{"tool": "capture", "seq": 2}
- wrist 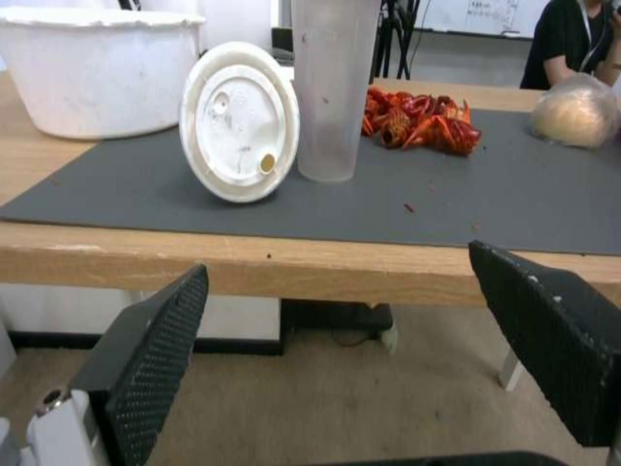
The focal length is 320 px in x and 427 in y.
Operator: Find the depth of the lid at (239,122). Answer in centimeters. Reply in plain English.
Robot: Roughly 22.7 centimeters.
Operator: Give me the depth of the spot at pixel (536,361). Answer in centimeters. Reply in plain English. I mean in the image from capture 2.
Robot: The spot at pixel (536,361) sits about 8.3 centimeters away.
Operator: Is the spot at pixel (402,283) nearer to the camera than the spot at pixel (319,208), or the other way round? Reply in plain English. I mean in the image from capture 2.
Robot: The spot at pixel (402,283) is closest.
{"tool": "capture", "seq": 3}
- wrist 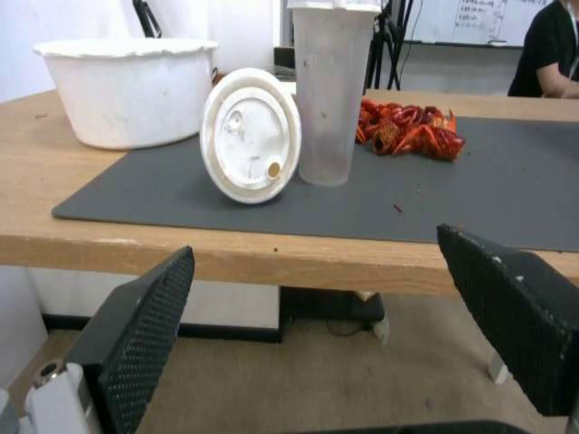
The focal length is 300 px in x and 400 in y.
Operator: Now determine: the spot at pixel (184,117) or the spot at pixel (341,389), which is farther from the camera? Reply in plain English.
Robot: Probably the spot at pixel (341,389).
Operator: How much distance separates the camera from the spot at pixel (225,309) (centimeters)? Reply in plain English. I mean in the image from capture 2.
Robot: Depth: 110.7 centimeters.
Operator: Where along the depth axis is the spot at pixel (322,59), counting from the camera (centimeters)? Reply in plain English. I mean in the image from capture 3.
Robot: Looks like 25.9 centimeters.
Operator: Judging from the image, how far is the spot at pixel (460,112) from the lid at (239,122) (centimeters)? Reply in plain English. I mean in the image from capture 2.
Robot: Around 30.8 centimeters.
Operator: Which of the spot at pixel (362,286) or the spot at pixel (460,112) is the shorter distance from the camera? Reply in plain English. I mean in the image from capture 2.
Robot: That would be the spot at pixel (362,286).
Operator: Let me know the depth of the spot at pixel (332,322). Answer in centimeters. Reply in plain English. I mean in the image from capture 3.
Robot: 124.5 centimeters.
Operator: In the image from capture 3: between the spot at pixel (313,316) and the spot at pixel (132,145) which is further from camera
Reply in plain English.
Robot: The spot at pixel (313,316) is the farther one.
